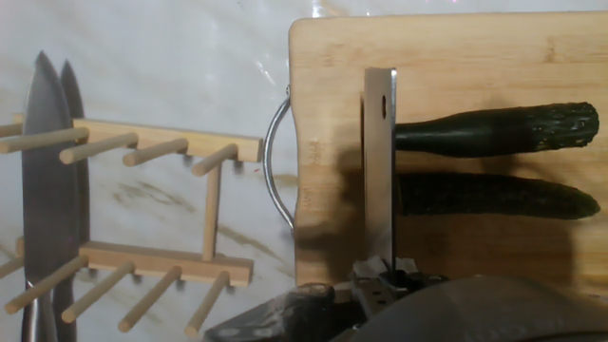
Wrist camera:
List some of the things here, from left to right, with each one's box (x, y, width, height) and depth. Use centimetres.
- wooden dish rack: [0, 114, 262, 223], 36.5 cm
- kitchen knife: [22, 52, 58, 290], 35.4 cm
- kitchen knife: [52, 61, 37, 281], 40.8 cm
- wooden cutting board: [290, 12, 318, 282], 34.2 cm
- green cucumber: [395, 103, 204, 55], 32.0 cm
- green cucumber: [397, 173, 203, 46], 33.1 cm

